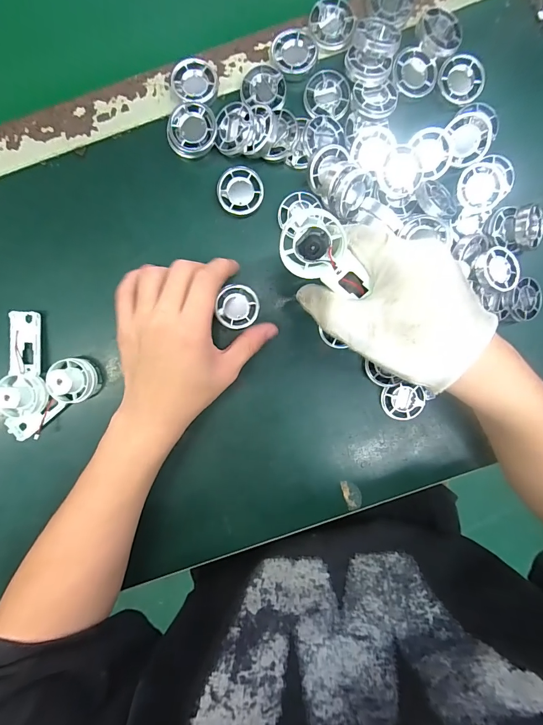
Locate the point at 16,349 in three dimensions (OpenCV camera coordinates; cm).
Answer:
(-22.9, -1.2, 31.7)

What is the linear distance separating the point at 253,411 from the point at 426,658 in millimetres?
232

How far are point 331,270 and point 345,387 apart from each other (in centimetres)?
14.0

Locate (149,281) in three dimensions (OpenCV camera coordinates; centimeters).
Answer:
(-9.6, -6.3, 27.7)

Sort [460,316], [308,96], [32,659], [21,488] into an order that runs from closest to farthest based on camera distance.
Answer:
[460,316] < [32,659] < [308,96] < [21,488]

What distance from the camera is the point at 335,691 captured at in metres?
0.26

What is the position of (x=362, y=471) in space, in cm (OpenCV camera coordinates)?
(8.7, 10.5, 33.9)

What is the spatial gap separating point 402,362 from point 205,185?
0.23 metres

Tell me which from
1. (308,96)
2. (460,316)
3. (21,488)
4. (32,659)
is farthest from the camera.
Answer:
(21,488)

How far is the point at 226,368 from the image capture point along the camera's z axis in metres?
0.30

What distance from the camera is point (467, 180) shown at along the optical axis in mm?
300

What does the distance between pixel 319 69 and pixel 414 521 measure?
1.616ft

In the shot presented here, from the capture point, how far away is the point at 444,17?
0.29m

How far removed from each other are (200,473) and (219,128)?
0.30 meters

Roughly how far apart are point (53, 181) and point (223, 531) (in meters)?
0.35

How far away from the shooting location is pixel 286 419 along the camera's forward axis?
0.34 meters

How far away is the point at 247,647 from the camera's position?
28.7 cm

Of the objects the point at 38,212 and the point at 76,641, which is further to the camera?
the point at 38,212

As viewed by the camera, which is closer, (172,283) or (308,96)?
(172,283)

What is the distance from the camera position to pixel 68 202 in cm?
31.5

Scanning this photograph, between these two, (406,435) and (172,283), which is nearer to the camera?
(172,283)

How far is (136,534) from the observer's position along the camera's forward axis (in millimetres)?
322

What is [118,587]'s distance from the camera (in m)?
0.32
